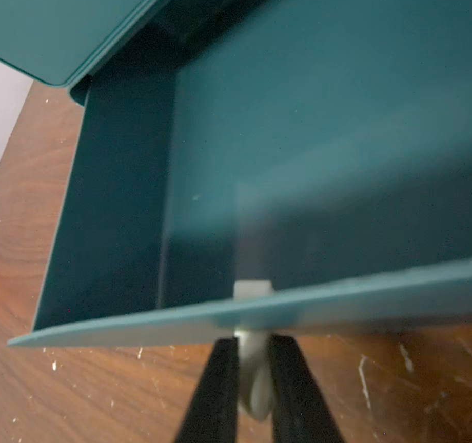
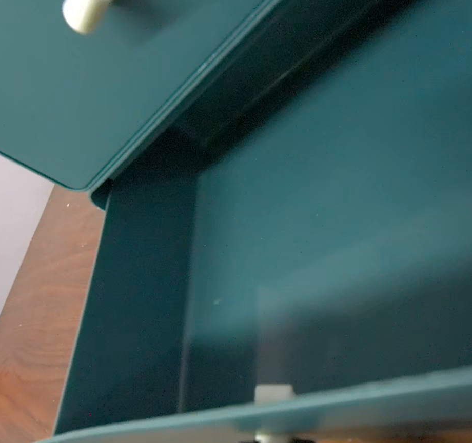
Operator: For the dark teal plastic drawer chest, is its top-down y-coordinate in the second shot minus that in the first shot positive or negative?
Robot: positive
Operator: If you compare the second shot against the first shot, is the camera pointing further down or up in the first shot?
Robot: down
